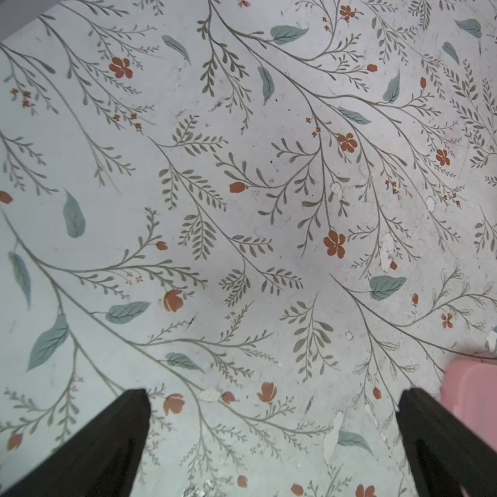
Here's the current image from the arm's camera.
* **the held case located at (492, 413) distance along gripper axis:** 72 millimeters
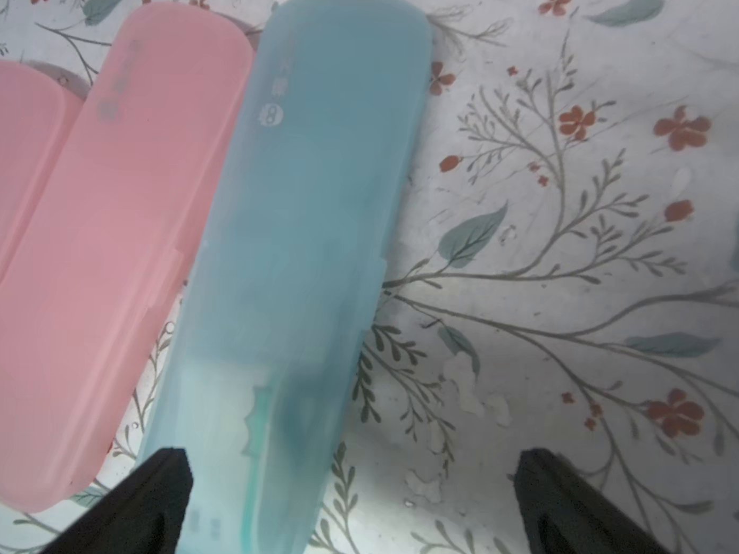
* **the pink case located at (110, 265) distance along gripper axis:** 78 millimeters
